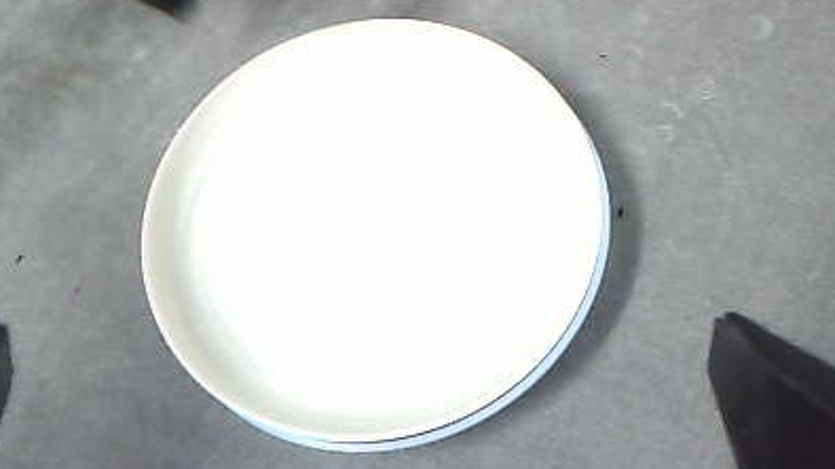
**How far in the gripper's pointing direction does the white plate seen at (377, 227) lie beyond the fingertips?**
28.8 centimeters along the approach axis.

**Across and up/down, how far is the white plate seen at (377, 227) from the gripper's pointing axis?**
Move 0.8 centimeters right and 13.4 centimeters down.

